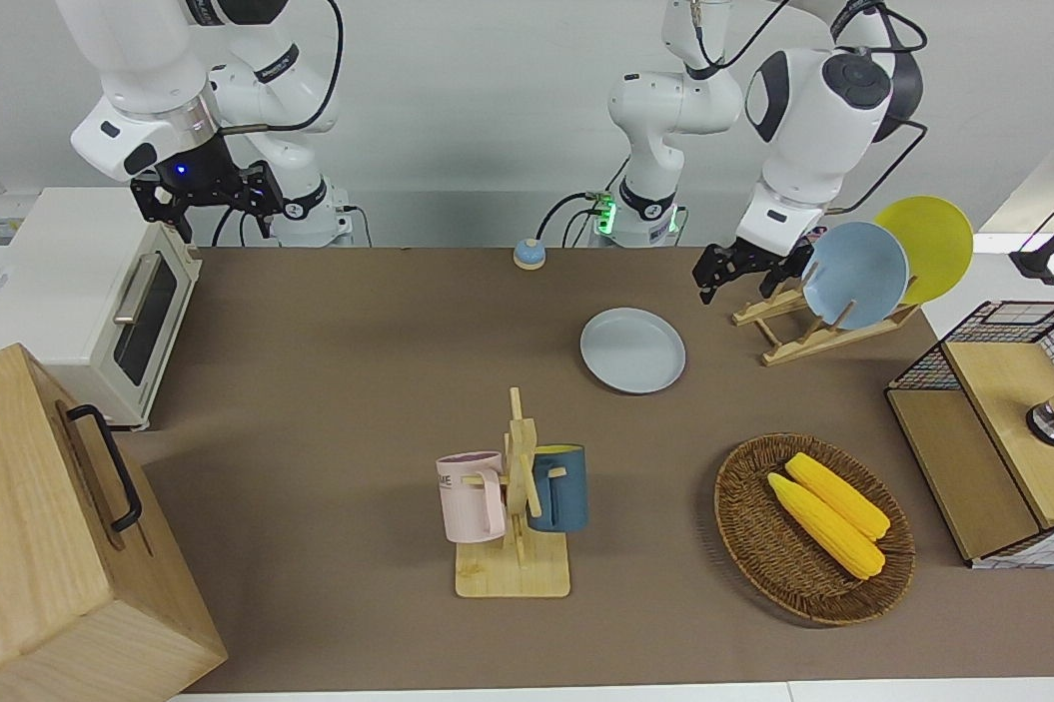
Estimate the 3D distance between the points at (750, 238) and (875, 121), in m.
0.162
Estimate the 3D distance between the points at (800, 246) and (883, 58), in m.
0.231
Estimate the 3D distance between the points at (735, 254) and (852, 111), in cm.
23.2
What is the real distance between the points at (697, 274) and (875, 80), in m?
0.304
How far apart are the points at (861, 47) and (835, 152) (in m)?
0.202
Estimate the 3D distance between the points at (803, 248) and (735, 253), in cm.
9.5
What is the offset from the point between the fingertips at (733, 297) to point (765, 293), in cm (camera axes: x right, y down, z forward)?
4.5, -0.5, -0.5
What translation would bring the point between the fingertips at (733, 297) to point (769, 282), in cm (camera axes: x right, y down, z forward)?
4.4, -2.0, -1.9
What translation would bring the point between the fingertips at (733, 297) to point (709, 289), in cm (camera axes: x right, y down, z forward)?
-4.9, -0.8, -3.6
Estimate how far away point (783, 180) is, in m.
0.696
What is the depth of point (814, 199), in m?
0.694
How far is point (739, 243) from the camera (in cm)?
80.0
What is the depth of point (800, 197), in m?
0.694
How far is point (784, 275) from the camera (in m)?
0.866
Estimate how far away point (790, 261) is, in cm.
86.6
